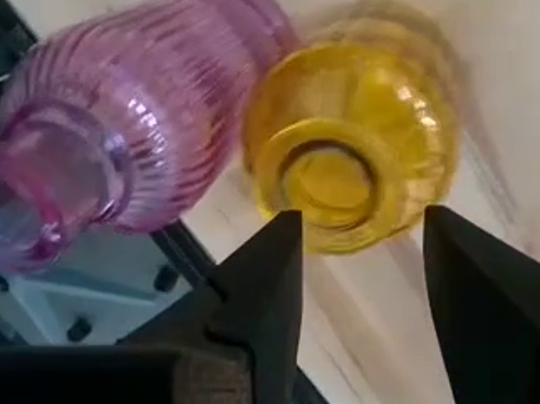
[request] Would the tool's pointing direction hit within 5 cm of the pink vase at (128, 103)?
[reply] no
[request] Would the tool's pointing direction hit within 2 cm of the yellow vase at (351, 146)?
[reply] yes
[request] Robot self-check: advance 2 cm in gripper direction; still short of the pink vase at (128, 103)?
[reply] yes
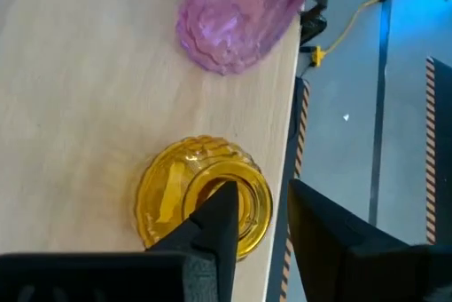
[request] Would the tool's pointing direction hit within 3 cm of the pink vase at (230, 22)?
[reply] no
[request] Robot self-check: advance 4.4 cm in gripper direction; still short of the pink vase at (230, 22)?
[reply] yes
